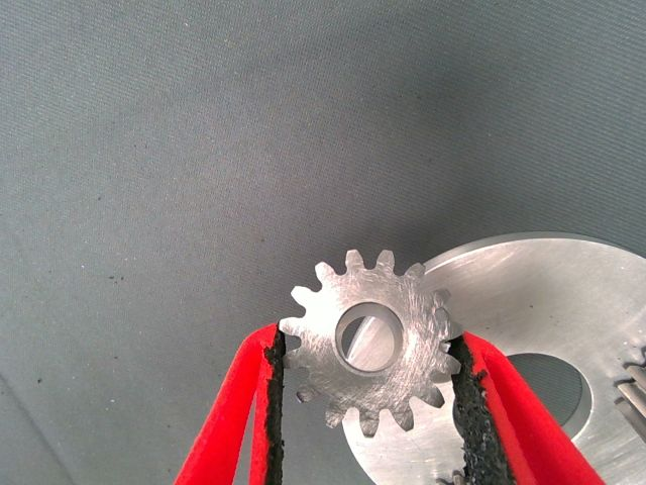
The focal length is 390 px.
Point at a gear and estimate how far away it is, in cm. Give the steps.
Pixel: (416, 315)
Opposite edges: (285, 355), (458, 327)
Size in the image = √((458 − 285)² + (355 − 327)²) = 175 px
Actual size ≈ 3.8 cm
Distance = focal length × actual size / size in the image = 390 × 3.8 / 175 = 8.5 cm
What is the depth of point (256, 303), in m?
0.15
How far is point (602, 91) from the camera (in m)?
0.11
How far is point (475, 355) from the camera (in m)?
0.08
